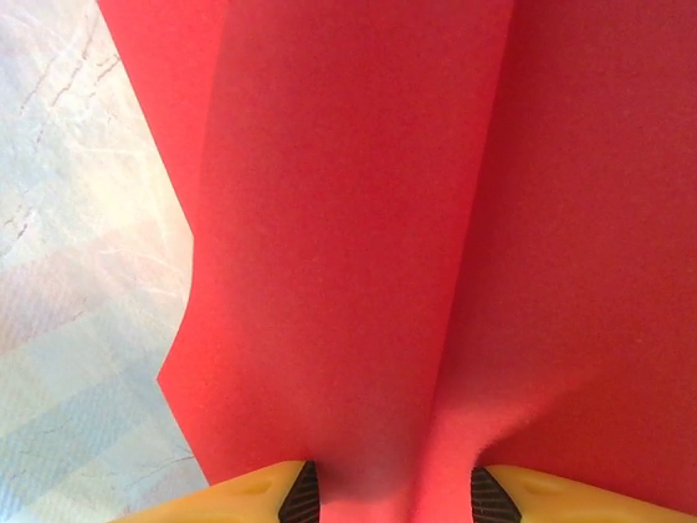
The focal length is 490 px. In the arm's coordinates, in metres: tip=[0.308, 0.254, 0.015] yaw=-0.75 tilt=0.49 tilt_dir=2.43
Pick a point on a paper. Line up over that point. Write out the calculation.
Paper: pixel (374, 224)
Spot straight below the gripper: (402, 480)
Error right in the image ≈ -0.005 m
Error up in the image ≈ 0.050 m
Image right, in the arm's axes = (cos(yaw), sin(yaw)) = (cos(-0.75), sin(-0.75)) = (0.732, -0.682)
Image up, in the arm's axes = (-sin(yaw), cos(yaw)) = (0.682, 0.732)
Move = error right * image right + error up * image up = -0.005 * (0.732, -0.682) + 0.050 * (0.682, 0.732) = (0.030, 0.040) m
Target = tip + move = (0.308, 0.254) + (0.030, 0.040) = (0.338, 0.294) m
Distance to move = sqrt(0.030^2 + 0.040^2) = 0.050 m
Lined up already (within 0.02 m)? 0.050 >= 0.02, so no
